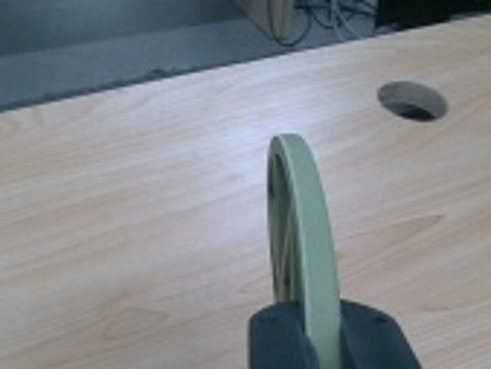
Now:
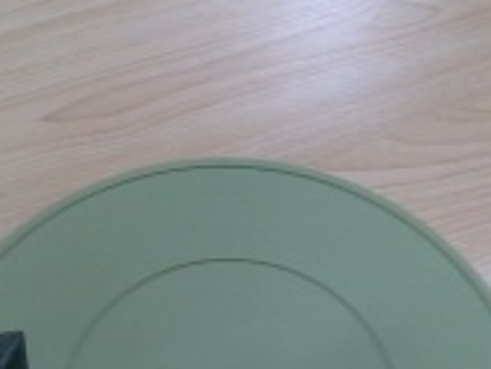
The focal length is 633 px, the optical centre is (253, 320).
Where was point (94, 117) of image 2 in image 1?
out of view
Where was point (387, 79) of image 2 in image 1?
out of view
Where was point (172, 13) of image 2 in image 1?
out of view
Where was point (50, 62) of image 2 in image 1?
out of view
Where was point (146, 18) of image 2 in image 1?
out of view
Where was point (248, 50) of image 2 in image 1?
out of view
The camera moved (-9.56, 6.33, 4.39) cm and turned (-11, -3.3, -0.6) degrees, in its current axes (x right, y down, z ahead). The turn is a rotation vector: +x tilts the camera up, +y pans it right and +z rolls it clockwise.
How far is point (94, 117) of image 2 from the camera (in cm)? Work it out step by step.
Same point in image 1: out of view, so can't triangulate
Depth ≈ 21.0 cm
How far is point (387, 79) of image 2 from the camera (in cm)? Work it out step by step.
Same point in image 1: out of view, so can't triangulate
Depth ≈ 22.5 cm
